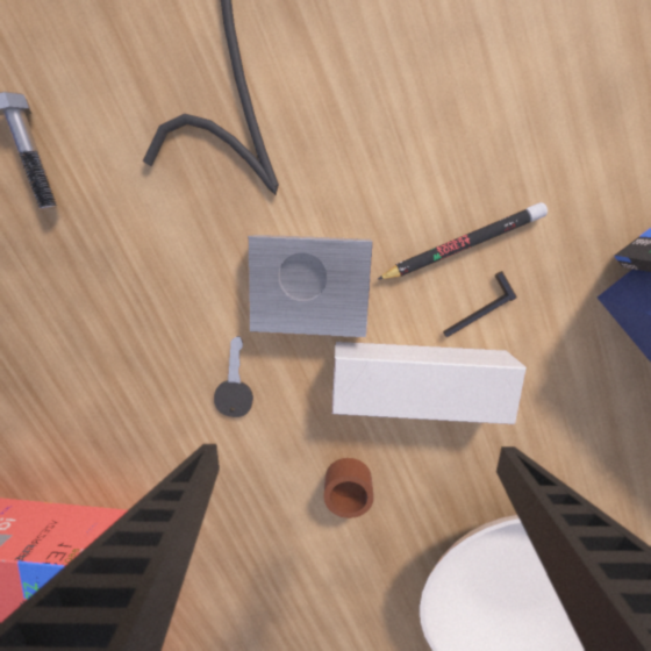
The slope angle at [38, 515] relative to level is 90 degrees.
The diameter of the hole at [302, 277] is 2.8cm.
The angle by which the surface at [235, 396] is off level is 0 degrees.
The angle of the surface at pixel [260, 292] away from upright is 90 degrees.
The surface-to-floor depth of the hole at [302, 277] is 0.6cm.
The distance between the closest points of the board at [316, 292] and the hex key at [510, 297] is 4.8cm.
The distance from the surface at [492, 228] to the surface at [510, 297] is 4.3cm.
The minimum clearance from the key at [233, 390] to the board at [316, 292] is 1.3cm.
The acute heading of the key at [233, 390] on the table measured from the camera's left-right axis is 82 degrees.
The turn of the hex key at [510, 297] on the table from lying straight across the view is 34 degrees.
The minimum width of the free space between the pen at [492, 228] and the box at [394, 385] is 4.1cm.
